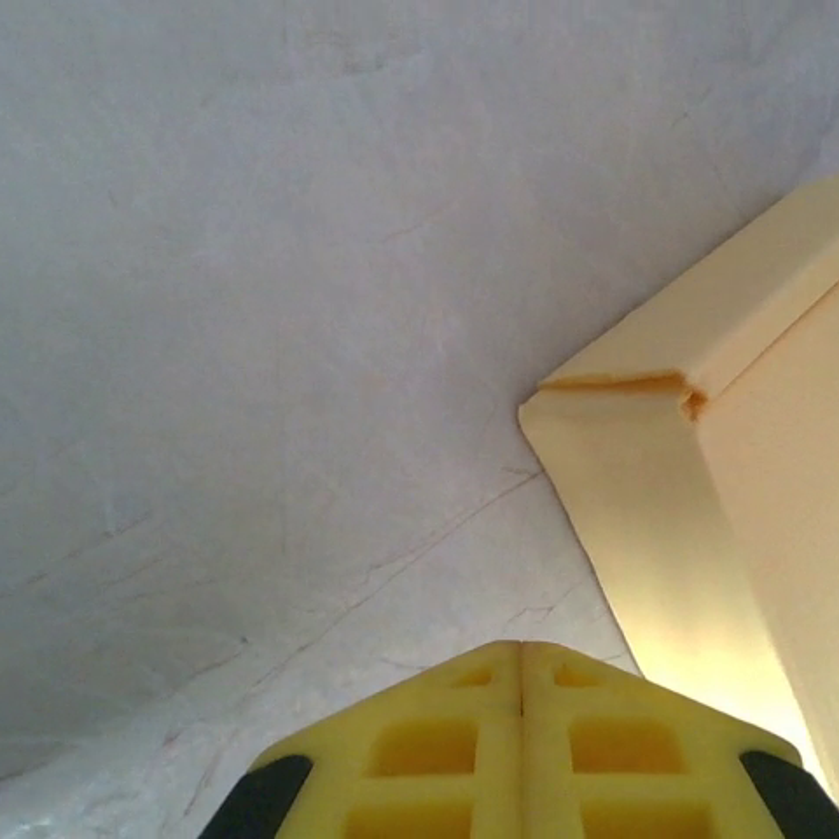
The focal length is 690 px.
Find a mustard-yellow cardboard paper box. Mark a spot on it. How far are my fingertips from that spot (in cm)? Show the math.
Where the fingertips would meet: pixel (522, 681), depth: about 9.3 cm
Mustard-yellow cardboard paper box: pixel (773, 455), depth: about 11.8 cm
Forward = object depth - fingertip depth = 11.8 - 9.3 = 2.5 cm
Right of the fingertips: about 4.3 cm
Down from the fingertips: about -2.9 cm
Distance = sqrt(forward^2 + right^2 + down^2) = sqrt(2.5^2 + 4.3^2 + (-2.9)^2) = 5.8 cm
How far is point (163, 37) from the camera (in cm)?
9.6
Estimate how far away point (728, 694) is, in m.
0.14
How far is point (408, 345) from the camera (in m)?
0.12
